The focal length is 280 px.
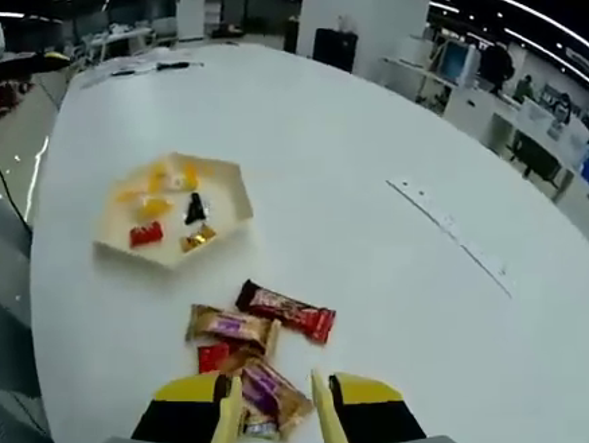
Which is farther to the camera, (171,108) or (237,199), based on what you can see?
(171,108)

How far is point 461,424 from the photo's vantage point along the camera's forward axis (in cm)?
19.2

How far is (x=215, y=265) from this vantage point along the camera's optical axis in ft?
1.008

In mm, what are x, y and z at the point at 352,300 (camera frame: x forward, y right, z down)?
(295, 64, 85)

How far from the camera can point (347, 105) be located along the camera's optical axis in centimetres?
79.1

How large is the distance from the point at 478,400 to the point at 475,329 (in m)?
0.093

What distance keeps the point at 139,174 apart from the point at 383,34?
2.945m

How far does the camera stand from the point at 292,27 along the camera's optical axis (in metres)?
3.015

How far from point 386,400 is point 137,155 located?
1.763ft

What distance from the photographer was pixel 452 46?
1767 millimetres

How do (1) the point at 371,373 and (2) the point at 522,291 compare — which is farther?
(2) the point at 522,291

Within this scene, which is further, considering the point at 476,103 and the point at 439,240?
the point at 476,103

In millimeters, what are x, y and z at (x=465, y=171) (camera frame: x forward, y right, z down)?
(605, 423, -132)

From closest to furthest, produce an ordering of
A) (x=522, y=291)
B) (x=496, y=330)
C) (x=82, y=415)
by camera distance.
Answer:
(x=82, y=415), (x=496, y=330), (x=522, y=291)

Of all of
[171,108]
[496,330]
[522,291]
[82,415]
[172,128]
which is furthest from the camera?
[171,108]

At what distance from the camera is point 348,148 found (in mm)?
565

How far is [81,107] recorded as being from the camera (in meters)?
0.683

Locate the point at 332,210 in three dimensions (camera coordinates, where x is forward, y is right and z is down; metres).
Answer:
(0.407, 0.055, -0.016)

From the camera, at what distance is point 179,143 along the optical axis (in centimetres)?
50.8

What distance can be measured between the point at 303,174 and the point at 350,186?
80mm

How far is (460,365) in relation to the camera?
24.4 cm

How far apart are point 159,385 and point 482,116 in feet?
7.985

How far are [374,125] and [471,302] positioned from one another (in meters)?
0.525
